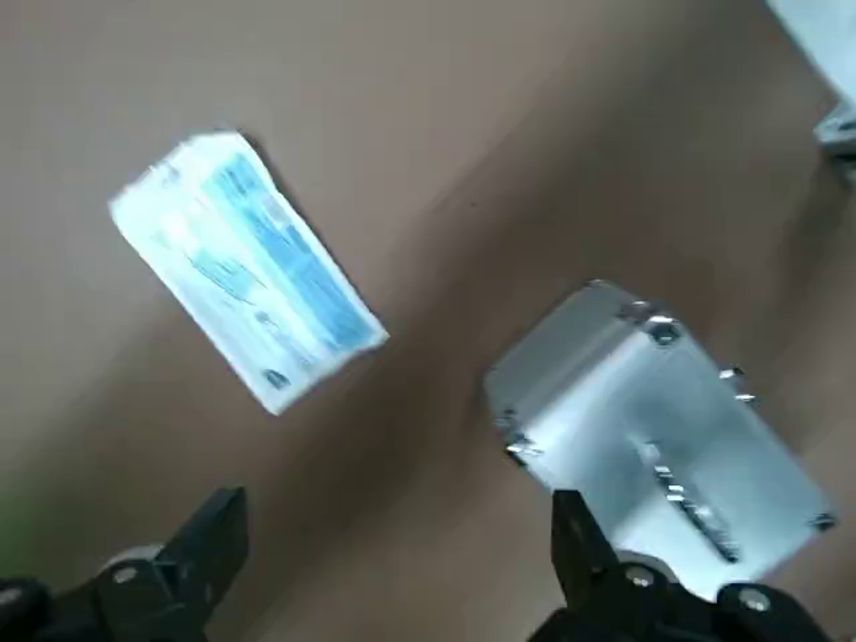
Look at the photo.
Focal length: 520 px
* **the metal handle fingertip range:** 0.329 metres
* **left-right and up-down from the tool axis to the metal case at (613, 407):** right by 0.140 metres and down by 0.037 metres
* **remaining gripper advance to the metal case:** 0.228 metres
